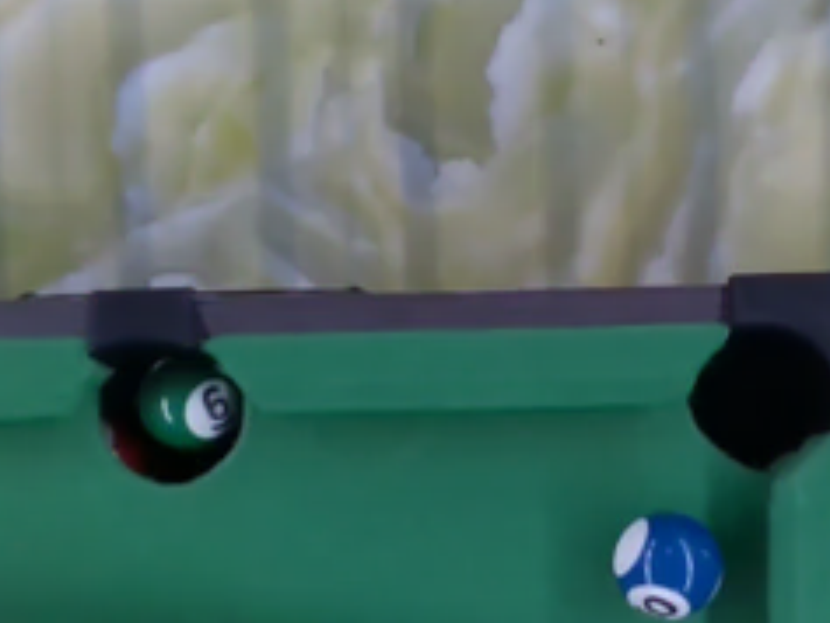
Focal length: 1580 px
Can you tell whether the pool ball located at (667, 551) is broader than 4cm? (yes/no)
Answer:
no
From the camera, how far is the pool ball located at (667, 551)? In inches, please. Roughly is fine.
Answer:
The pool ball located at (667, 551) lies at roughly 15in from the camera.
